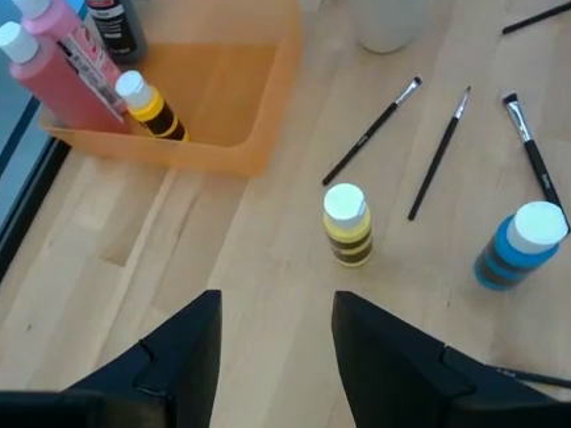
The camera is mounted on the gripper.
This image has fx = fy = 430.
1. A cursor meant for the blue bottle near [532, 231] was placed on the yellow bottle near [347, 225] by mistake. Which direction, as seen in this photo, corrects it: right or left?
right
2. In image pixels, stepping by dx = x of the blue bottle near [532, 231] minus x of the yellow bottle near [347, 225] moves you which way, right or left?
right
